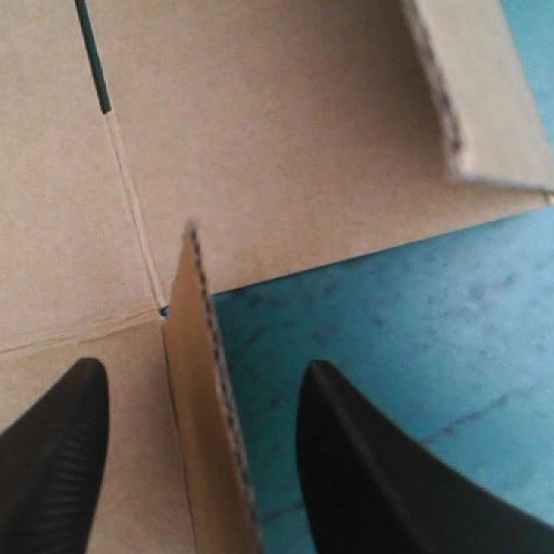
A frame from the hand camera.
The box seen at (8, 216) sideways from the fingers: how far? Use a full sentence. The side offset from the fingertips to the box works out to 6.1cm to the left.
The box — depth? Use a full sentence. The box sits 18.2cm from the camera.
In the tool frame, what's the up-or-down component of the offset to the box from the tool axis? Use a full sentence. Looking through the wrist camera, the vertical separation between the gripper's forward line and the box is 1.9cm up.
